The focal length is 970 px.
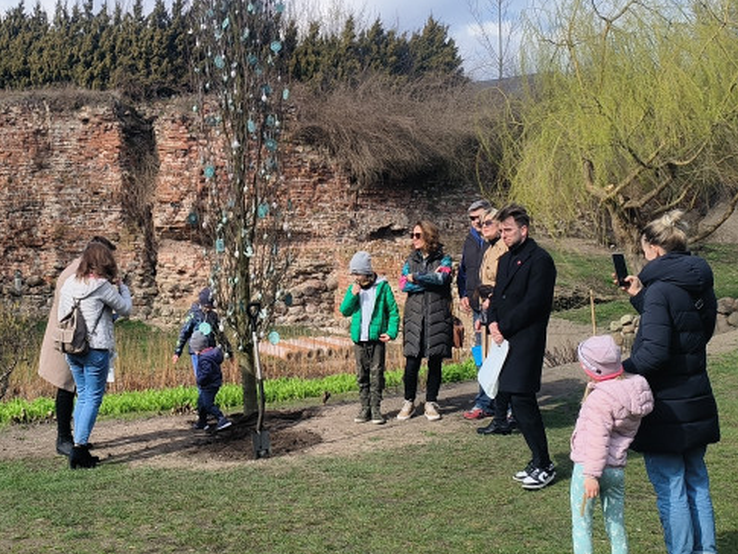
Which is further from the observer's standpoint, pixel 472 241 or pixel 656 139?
pixel 656 139

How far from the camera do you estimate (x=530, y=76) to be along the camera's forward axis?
1907 centimetres

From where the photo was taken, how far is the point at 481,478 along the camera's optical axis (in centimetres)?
656

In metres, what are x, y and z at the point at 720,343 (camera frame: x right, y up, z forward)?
(4.47, -0.79, 13.70)

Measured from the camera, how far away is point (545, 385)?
33.8 feet

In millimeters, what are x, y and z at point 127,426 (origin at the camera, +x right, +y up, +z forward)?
(-2233, -1383, 8958)

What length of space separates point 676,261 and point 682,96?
1361 cm

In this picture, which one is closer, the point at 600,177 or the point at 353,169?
the point at 600,177

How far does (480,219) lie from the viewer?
804 centimetres

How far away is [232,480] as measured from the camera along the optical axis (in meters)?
6.66

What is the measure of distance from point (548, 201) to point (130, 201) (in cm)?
996

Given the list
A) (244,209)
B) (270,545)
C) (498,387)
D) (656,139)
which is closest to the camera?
(270,545)

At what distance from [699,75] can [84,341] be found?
13.6 meters

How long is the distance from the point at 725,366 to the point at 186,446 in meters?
6.63

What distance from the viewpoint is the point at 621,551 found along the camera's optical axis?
4.38m

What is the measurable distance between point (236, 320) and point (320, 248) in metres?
14.5

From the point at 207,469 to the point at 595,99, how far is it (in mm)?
12700

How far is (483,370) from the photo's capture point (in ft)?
24.1

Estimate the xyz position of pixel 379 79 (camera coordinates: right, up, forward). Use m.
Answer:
(0.26, 4.82, 23.77)

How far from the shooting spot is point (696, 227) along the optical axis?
71.5ft

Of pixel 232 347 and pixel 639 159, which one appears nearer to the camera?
pixel 232 347

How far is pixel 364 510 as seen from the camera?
5.84 metres

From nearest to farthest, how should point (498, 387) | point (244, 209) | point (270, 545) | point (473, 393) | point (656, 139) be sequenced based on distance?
point (270, 545) < point (498, 387) < point (244, 209) < point (473, 393) < point (656, 139)
